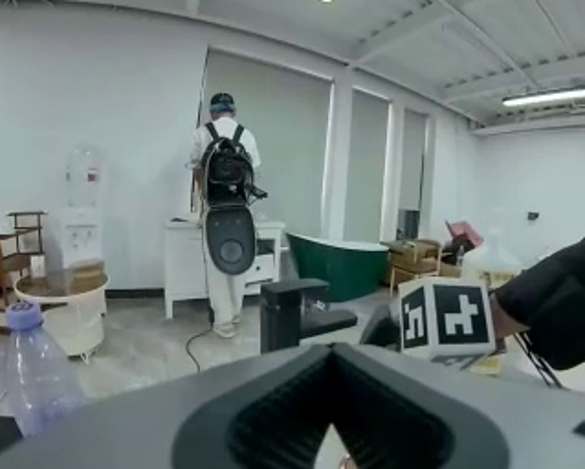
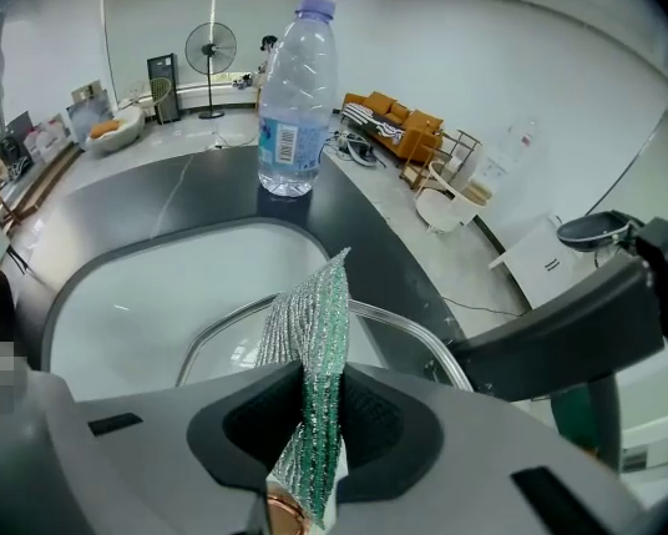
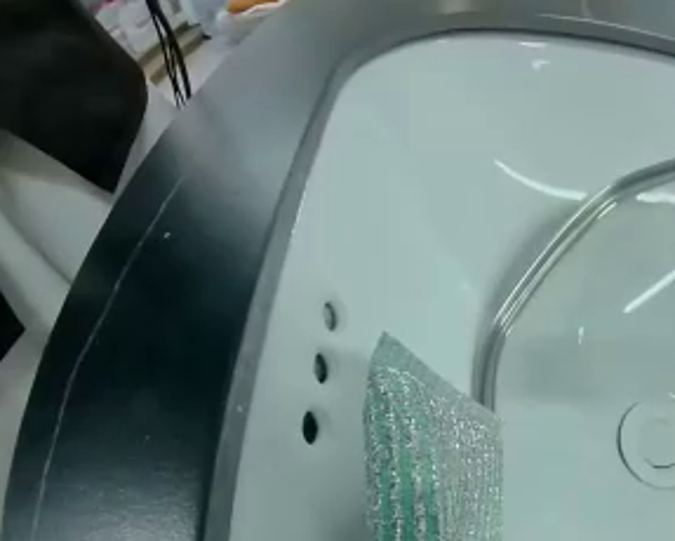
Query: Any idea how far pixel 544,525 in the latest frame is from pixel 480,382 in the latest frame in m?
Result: I get 0.09 metres.
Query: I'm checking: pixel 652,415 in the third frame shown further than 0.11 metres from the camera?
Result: Yes
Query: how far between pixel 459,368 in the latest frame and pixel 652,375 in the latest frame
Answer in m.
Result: Approximately 0.13 metres.
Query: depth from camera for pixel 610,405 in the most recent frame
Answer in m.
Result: Roughly 0.16 metres from the viewpoint.
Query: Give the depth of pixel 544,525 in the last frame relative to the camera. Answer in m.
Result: It's about 0.13 metres away.
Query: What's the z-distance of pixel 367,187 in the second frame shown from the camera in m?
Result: About 1.73 metres from the camera.
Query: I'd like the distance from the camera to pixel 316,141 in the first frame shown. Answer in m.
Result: The camera is 3.05 metres from pixel 316,141 in the first frame shown.
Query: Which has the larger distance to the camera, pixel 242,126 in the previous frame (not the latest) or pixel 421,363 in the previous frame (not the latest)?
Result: Pixel 242,126 in the previous frame (not the latest) is further.
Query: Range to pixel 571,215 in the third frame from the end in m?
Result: 2.80 metres.
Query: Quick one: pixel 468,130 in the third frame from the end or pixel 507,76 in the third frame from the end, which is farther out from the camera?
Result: Pixel 468,130 in the third frame from the end is deeper.
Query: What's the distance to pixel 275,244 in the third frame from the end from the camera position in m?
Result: Close to 2.43 metres.
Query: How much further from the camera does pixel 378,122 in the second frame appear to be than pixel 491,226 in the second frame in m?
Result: Close to 0.29 metres.
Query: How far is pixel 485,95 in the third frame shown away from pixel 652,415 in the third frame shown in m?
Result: Looks like 0.23 metres.
